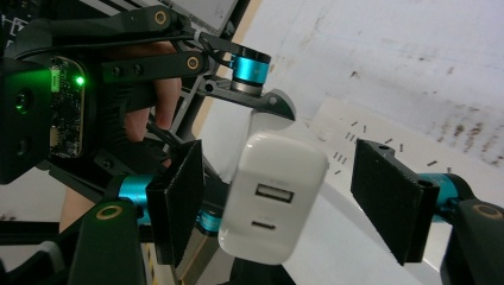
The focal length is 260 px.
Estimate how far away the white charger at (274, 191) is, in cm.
7.0
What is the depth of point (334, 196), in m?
0.31
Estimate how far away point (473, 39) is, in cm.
24.0
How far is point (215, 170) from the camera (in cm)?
50.8
